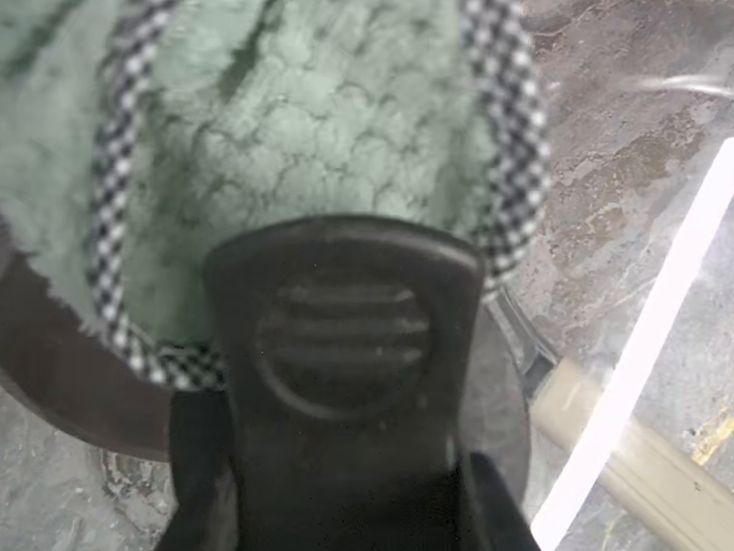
Of the spot at pixel 698,306 and the spot at pixel 471,473, which is a longer way from the camera? Return JSON. -> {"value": "spot at pixel 698,306"}
Compute the norm of the vector from the spot at pixel 702,126 to the spot at pixel 698,306. (in m) Return JSON. -> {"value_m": 0.10}
How far is the spot at pixel 642,542 from me, looking through this camera (m)? Return JSON. -> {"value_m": 0.36}
For the log: distance between the spot at pixel 471,473 and the spot at pixel 642,542 (m)? Return JSON. -> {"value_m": 0.31}
Distance, the spot at pixel 706,395 to the spot at pixel 13,509 (m)? Return JSON. -> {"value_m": 0.38}
What's the z-distance of the spot at pixel 702,126 from the camera (m)? Return JSON. -> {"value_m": 0.38}
How far back from the lens is the spot at pixel 624,176 (m)? Return JSON. -> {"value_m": 0.38}
